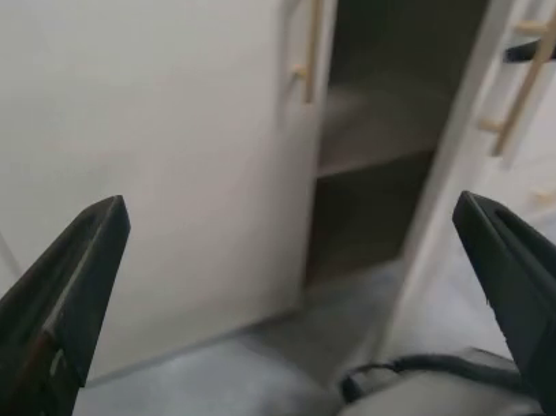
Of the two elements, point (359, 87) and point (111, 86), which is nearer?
point (111, 86)

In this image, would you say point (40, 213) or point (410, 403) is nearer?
point (40, 213)

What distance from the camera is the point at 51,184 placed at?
438mm

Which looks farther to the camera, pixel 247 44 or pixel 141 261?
pixel 141 261

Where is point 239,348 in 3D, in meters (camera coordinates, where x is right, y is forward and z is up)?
(-0.077, 0.873, -0.281)

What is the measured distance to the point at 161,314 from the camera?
2.150 feet

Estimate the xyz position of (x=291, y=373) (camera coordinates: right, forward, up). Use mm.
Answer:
(26, 849, -321)

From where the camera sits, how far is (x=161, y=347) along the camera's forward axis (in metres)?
0.709

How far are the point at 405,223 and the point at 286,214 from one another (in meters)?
0.420

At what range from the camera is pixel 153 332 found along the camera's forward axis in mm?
674

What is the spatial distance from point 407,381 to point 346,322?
33.5cm

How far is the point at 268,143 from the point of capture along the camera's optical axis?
545 mm

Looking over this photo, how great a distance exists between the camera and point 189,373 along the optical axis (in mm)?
825

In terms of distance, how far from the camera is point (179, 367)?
83.0cm

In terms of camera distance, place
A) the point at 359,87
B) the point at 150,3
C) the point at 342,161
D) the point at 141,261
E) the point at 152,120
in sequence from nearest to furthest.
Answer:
the point at 150,3
the point at 152,120
the point at 141,261
the point at 342,161
the point at 359,87

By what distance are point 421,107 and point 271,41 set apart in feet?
1.357

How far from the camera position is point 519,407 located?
59.0 centimetres

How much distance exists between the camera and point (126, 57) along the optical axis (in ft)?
1.307

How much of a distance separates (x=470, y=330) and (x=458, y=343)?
4.3 centimetres

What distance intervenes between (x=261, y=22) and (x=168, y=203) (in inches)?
8.92

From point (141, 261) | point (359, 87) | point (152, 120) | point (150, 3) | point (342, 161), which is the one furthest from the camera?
point (359, 87)

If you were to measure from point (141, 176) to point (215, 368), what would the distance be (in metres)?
0.493

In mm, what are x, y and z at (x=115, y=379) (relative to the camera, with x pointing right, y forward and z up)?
(-301, 794, -318)
